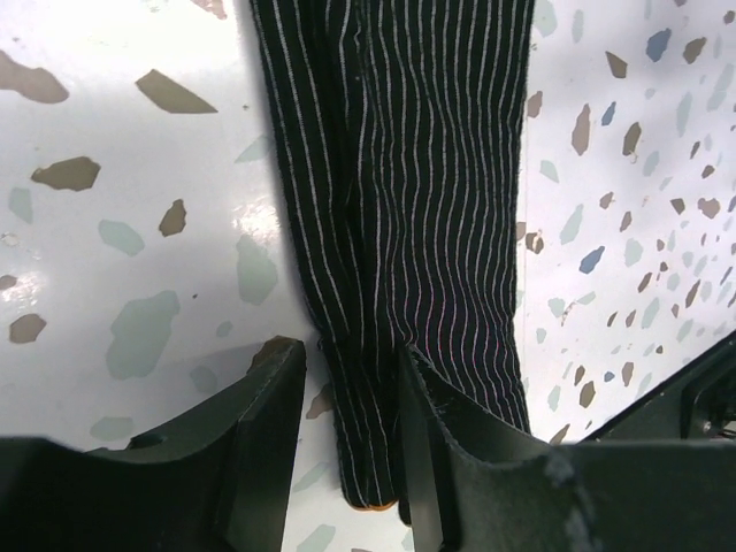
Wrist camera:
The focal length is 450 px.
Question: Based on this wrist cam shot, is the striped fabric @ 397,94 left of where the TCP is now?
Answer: no

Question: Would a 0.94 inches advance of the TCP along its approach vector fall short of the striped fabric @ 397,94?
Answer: yes

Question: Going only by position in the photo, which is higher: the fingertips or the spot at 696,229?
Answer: the spot at 696,229

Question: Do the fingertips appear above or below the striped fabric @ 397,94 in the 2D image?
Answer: below

